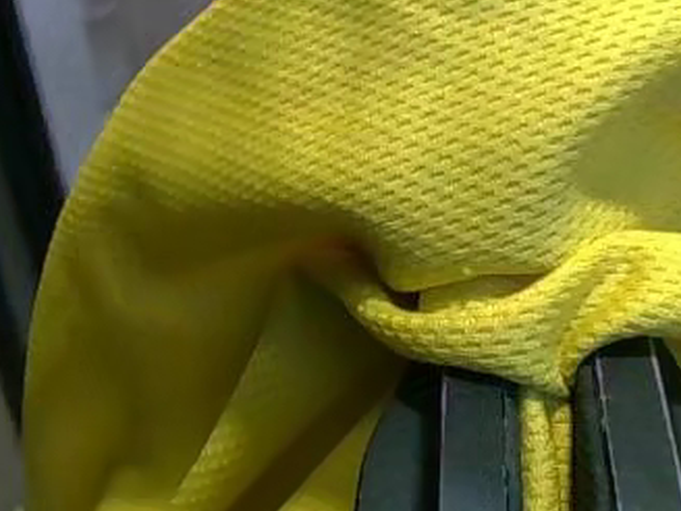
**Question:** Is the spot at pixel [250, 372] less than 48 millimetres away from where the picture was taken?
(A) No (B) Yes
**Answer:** A

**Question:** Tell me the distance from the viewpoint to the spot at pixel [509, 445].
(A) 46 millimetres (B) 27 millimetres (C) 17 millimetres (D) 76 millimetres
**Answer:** D

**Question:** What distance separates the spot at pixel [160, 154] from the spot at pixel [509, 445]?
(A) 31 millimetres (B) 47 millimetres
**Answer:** B

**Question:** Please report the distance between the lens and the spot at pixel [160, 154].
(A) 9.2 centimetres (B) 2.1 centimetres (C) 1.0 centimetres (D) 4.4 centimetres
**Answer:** A

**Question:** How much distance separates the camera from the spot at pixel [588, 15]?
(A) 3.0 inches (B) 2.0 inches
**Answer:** A

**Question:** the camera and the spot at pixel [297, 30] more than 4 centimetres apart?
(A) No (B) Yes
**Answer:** B

